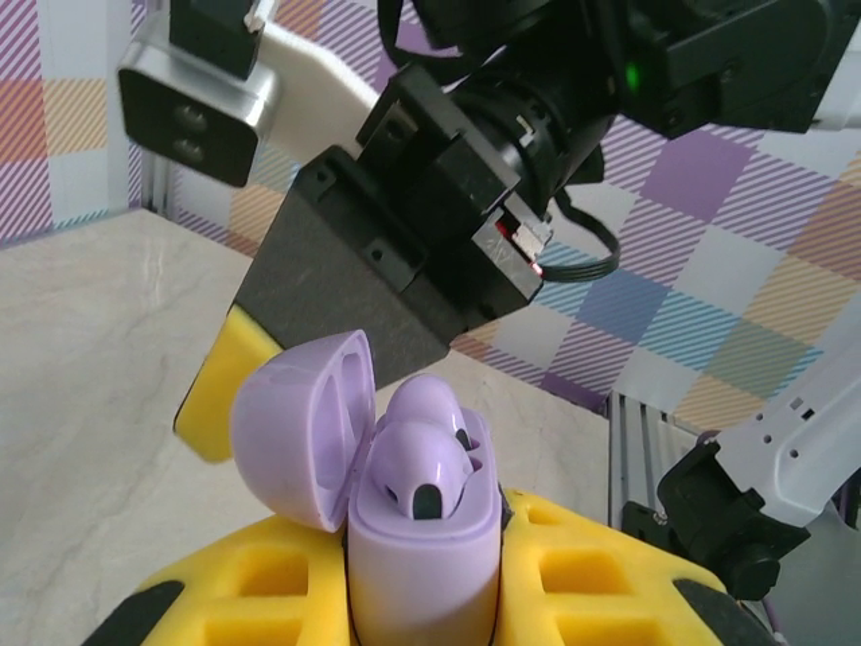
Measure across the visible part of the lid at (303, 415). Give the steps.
Physical size ≈ 2.5 cm
Opposite edges: (272, 511), (330, 337)
Size in pixels = √((330 − 272)² + (511 − 337)²) = 183 px
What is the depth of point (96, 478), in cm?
38.7
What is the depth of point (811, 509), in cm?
34.6
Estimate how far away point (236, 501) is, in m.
0.407
